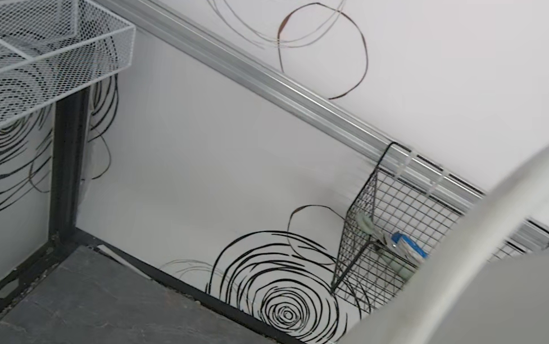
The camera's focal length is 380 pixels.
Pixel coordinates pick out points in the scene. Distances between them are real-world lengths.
* **direct distance the spot at pixel column 429, row 196–the spot at pixel column 160, row 33:** 0.399 m
* **range to the spot at pixel column 429, row 196:** 0.489 m
* **the spot at pixel column 110, row 81 z distance from camera:** 0.625 m
* **measured depth of the spot at pixel column 160, row 33:** 0.498 m
* **depth of the spot at pixel column 30, row 232:** 0.689 m
